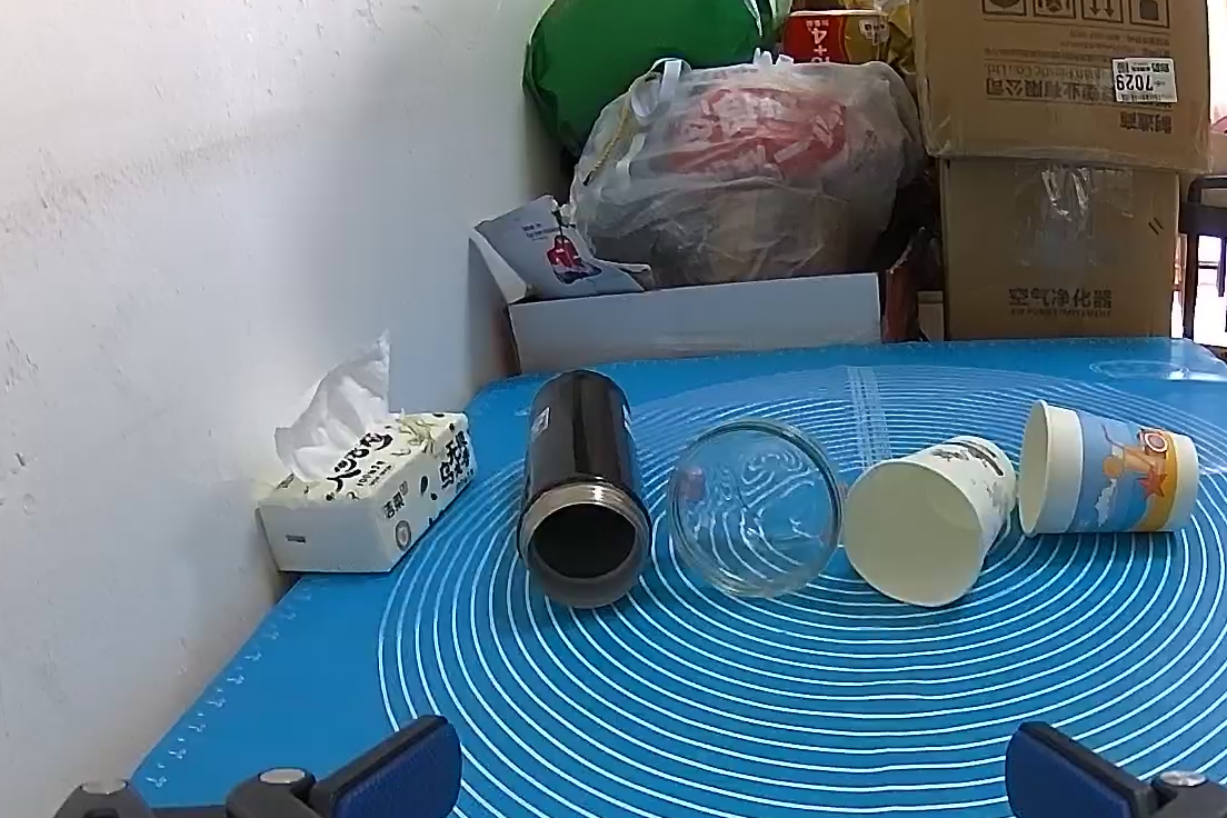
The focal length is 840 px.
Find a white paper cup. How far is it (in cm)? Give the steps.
Position in the image: (933, 515)
Endpoints: (859, 476), (991, 548)
Size in pixels = sqrt((991 - 859)**2 + (548 - 476)**2) = 150 px
Actual size ~ 6.8 cm
Depth = focal length * actual size / size in pixels = 840 * 6.8 / 150 = 38.1 cm
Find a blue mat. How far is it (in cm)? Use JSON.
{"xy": [738, 692], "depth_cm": 34.0}
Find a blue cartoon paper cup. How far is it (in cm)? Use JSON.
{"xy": [1110, 469], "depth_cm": 38.2}
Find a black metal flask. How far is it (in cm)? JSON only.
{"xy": [578, 481], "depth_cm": 38.7}
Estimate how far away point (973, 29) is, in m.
0.598
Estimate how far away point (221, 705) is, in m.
0.353
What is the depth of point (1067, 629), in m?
0.350
